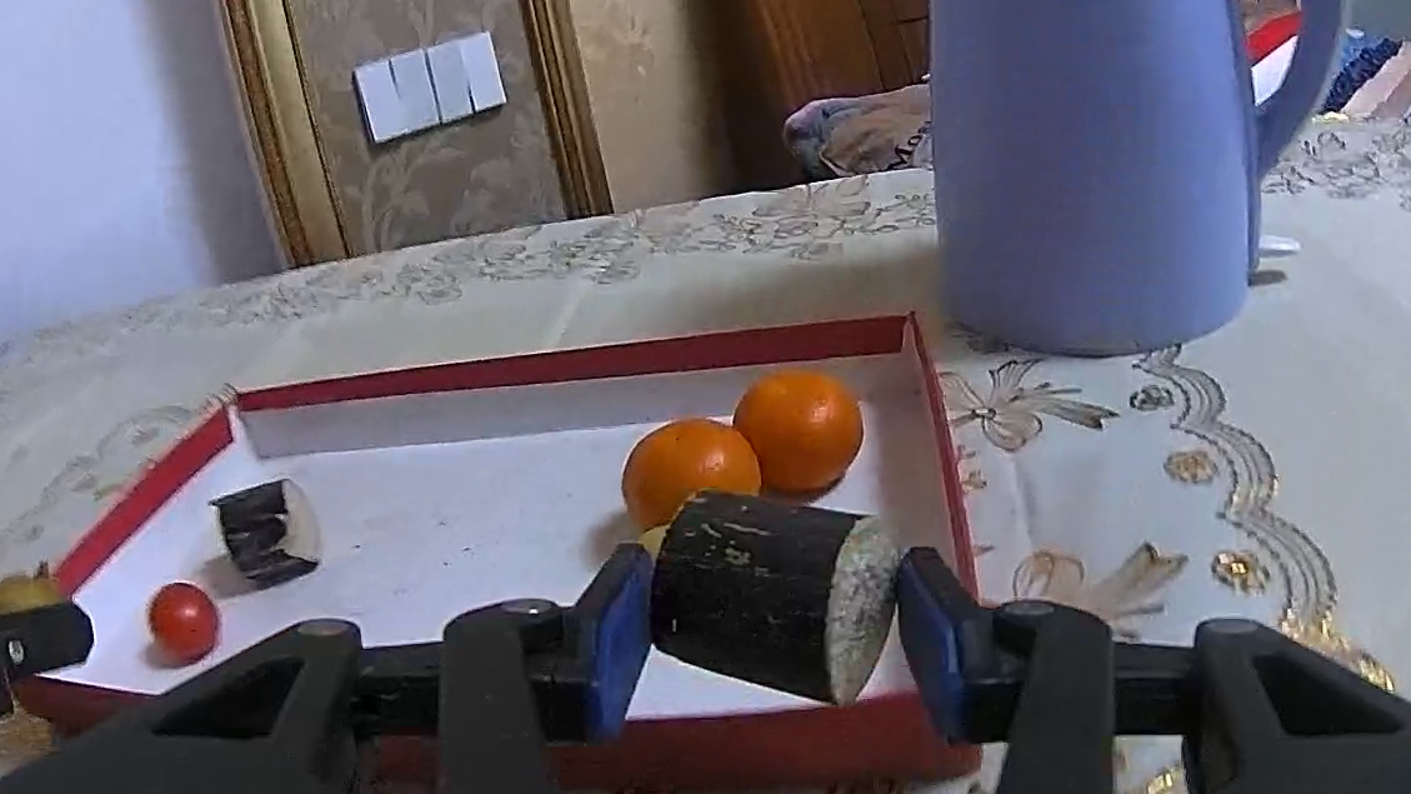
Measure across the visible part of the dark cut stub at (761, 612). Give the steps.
Real size ≈ 2.7 cm
Edges: (748, 683), (782, 502)
Size in pixels = √((782 − 748)² + (683 − 502)²) = 184 px
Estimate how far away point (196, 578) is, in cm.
31.7
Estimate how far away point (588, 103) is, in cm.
115.5
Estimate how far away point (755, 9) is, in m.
1.202
